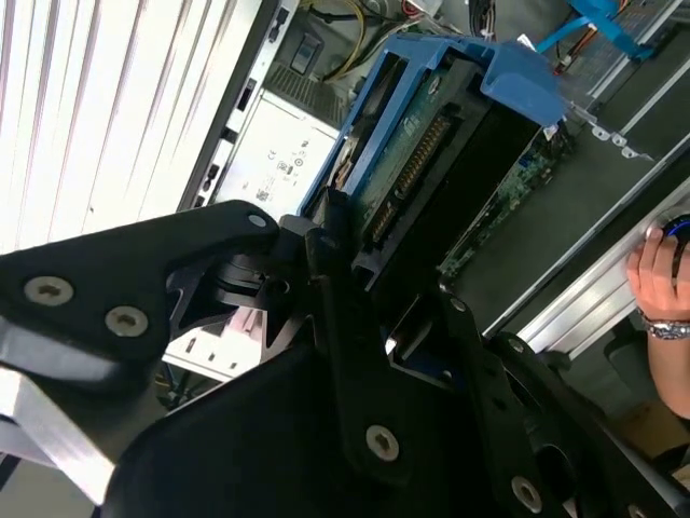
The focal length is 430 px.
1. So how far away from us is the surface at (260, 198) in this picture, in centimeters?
I'd say 38.1cm.
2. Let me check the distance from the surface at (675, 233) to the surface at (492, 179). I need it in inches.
It comes to 23.1in.
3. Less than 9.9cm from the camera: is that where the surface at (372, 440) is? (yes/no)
Yes
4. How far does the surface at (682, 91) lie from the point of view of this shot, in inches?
Its depth is about 14.7in.
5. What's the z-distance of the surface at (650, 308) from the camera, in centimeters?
About 61.0cm from the camera.
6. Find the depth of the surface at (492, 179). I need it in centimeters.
Its depth is about 10.8cm.
